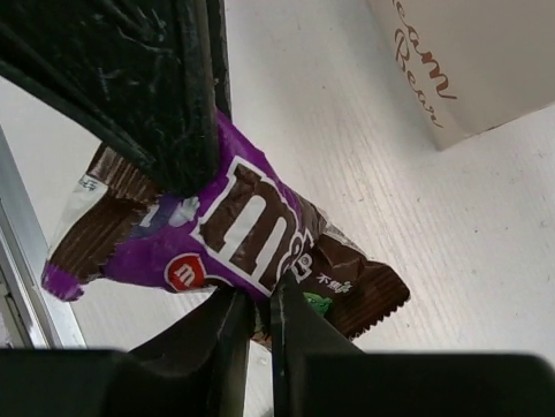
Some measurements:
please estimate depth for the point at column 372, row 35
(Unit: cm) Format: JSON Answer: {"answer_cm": 26.9}
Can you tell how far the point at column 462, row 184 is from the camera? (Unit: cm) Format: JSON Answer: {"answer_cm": 26.2}
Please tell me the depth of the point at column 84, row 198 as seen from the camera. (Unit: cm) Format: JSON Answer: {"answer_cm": 10.3}
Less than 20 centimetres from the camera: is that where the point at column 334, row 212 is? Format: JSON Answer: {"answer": false}
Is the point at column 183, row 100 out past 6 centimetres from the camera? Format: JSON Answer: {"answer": true}
